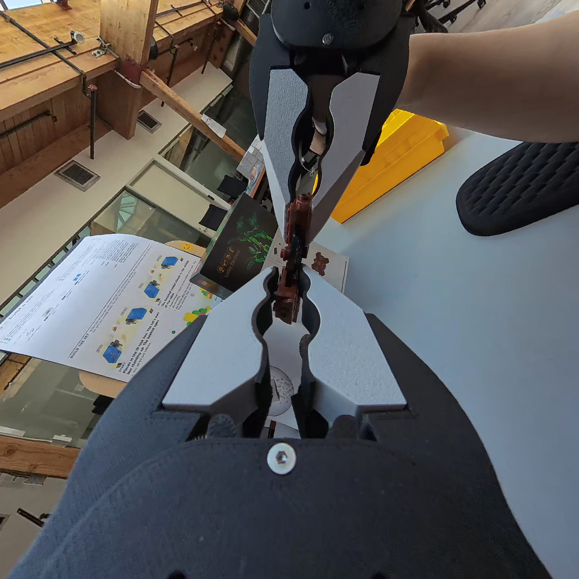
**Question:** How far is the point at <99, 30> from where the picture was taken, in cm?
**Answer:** 347.7 centimetres

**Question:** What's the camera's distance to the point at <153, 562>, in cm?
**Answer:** 3.8 centimetres

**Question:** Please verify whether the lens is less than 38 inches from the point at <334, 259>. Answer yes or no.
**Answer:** yes

